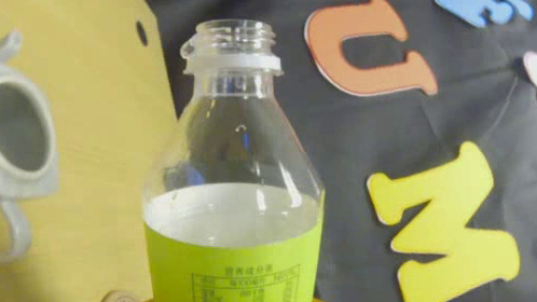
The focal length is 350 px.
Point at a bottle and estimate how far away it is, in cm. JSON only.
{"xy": [231, 188], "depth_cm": 9.8}
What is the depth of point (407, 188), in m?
0.647
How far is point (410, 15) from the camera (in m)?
0.848
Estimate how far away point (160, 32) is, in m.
0.868
